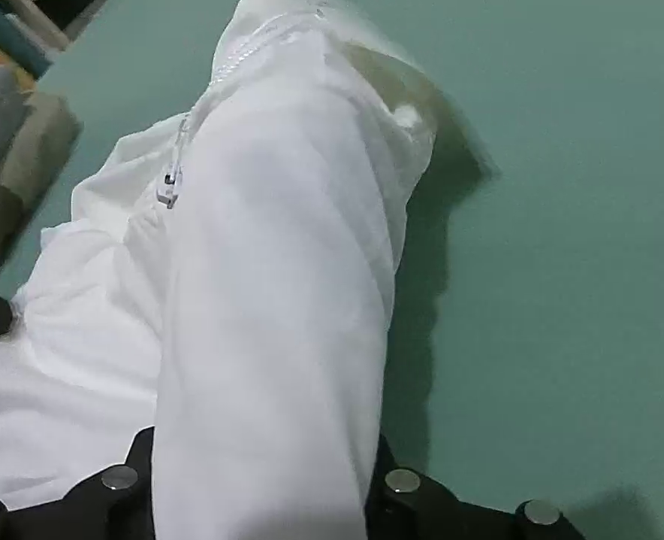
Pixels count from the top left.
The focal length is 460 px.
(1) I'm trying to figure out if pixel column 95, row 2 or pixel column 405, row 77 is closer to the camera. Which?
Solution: Pixel column 405, row 77.
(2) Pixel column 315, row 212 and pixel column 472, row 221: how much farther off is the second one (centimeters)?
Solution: 7.0 cm.
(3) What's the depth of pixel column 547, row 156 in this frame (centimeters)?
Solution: 16.4 cm.
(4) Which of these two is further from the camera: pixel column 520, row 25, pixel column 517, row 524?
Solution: Pixel column 520, row 25.
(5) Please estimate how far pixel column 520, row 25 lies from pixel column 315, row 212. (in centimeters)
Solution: 19.6 cm.
